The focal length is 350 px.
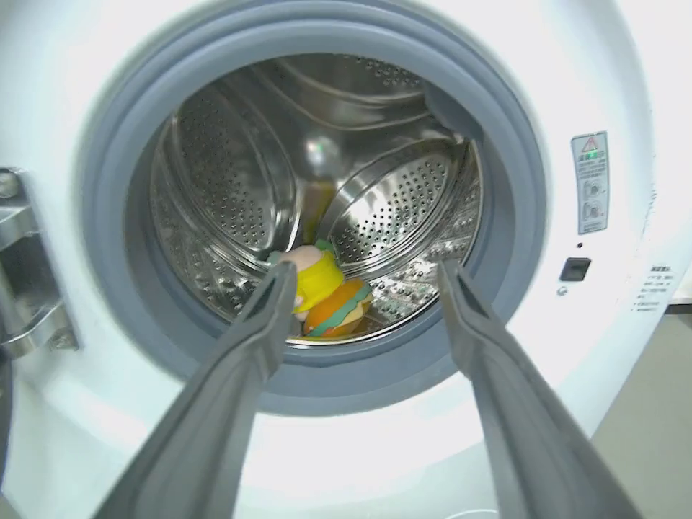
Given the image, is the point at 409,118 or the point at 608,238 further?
the point at 409,118

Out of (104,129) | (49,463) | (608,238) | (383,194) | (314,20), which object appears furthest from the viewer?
(383,194)

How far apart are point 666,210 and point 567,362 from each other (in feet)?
0.512

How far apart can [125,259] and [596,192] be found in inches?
13.75

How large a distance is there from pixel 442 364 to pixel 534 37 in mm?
266

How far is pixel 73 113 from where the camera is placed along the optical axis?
21.2 cm

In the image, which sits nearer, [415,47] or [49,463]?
[415,47]

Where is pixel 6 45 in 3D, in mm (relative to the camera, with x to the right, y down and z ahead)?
(-183, -116, 189)

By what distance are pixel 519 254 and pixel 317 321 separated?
0.329 metres

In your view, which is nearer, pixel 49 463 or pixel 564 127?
pixel 564 127

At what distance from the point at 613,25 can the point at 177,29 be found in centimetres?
25.1

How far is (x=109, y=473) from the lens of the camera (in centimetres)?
33.7

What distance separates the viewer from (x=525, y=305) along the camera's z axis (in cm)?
30.1

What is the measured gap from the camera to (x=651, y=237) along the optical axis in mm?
251

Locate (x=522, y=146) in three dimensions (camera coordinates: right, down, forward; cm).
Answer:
(12.0, -7.7, 23.0)

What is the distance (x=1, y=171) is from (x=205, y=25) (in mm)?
155

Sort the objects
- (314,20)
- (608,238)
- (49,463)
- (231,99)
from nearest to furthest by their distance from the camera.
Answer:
(314,20) < (608,238) < (49,463) < (231,99)

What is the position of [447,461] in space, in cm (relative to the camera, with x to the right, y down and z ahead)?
(10.7, 21.3, 36.5)

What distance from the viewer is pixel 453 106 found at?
240mm

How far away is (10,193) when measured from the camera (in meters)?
0.225

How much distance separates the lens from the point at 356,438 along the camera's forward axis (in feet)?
1.200

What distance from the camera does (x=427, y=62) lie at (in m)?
0.203

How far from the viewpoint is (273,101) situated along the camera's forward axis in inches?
21.07
